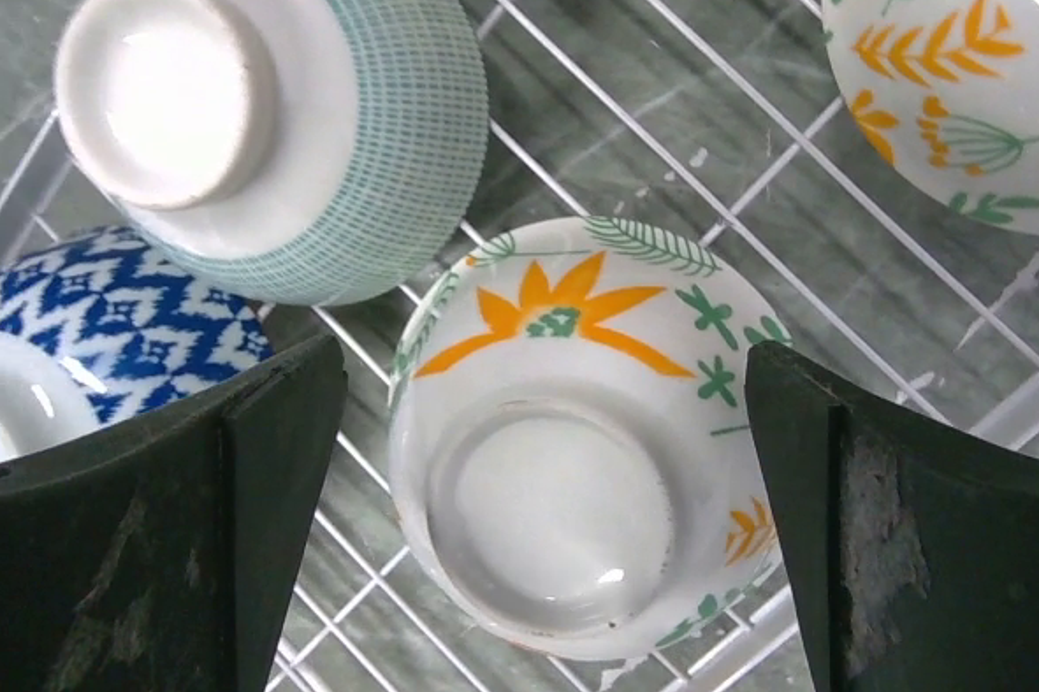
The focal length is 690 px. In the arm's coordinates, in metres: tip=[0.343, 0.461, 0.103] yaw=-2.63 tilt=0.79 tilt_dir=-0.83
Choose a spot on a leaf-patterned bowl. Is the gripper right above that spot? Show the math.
Leaf-patterned bowl: pixel (579, 487)
Going straight down, the gripper lands at: (556, 345)
Offset right in the image ≈ 0.007 m
Offset up in the image ≈ -0.028 m
Image right, in the arm's axes = (cos(yaw), sin(yaw)) = (cos(-2.63), sin(-2.63)) = (-0.872, -0.490)
Image up, in the arm's axes = (-sin(yaw), cos(yaw)) = (0.490, -0.872)
Move = offset right × image right + offset up × image up = 0.007 × (-0.872, -0.490) + (-0.028) × (0.490, -0.872) = (-0.020, 0.021) m
Goal = tip + move = (0.343, 0.461) + (-0.020, 0.021) = (0.323, 0.482) m
Length of the move = √((-0.020)² + 0.021²) = 0.029 m
Lined up (within 0.02 m)? 0.029 ≥ 0.02, so no
